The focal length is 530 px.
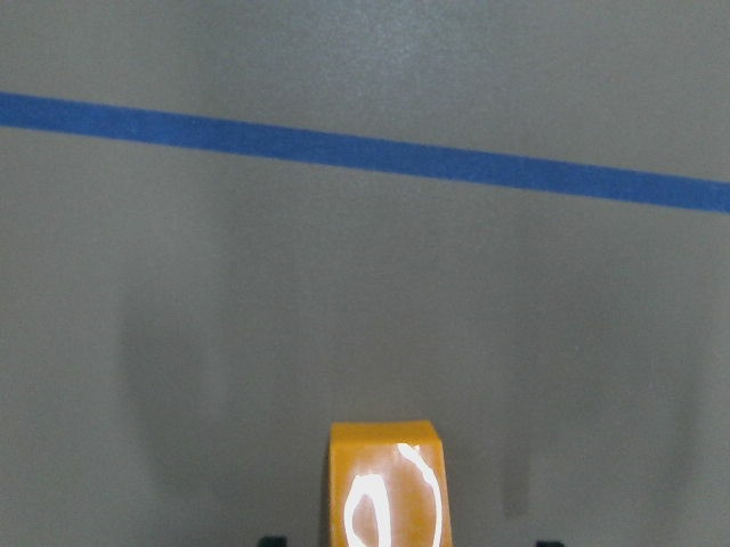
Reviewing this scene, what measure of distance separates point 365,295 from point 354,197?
30 millimetres

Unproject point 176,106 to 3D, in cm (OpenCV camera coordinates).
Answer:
(-5.6, -4.8, 15.4)

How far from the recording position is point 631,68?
0.163 meters

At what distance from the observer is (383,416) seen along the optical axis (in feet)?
0.526

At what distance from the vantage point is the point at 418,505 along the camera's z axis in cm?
13.6

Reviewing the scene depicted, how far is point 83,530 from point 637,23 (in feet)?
0.745

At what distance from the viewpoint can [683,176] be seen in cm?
16.5

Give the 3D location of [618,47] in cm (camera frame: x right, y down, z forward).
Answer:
(7.8, -6.9, 16.2)

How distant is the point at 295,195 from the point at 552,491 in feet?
0.397

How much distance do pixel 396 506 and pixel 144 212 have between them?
10.8 centimetres

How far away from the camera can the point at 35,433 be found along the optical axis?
15.4 centimetres

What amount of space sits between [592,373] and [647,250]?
0.138ft

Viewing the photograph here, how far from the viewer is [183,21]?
154 millimetres

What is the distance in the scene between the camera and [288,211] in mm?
157

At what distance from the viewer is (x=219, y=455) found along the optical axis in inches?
6.19

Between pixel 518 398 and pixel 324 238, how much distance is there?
77mm

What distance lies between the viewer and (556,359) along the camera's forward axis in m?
0.163

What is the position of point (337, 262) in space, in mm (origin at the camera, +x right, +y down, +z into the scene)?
(-9, -3, 158)
